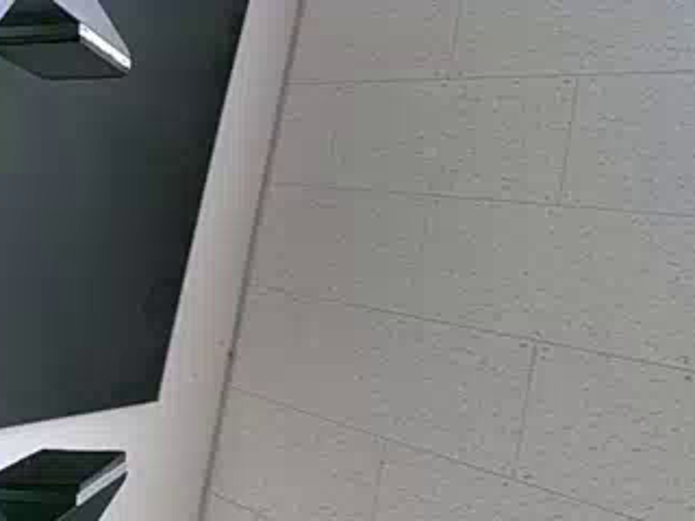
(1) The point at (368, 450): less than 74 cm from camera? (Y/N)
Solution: N
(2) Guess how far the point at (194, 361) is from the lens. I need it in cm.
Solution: Maybe 120.3 cm.
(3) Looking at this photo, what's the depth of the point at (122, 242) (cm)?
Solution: The depth is 94.7 cm.
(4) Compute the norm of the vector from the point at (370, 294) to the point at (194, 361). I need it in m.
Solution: Straight line: 0.480 m.
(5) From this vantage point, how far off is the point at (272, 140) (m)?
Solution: 1.356 m from the camera.
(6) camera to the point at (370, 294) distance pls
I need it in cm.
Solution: Approximately 115.8 cm.
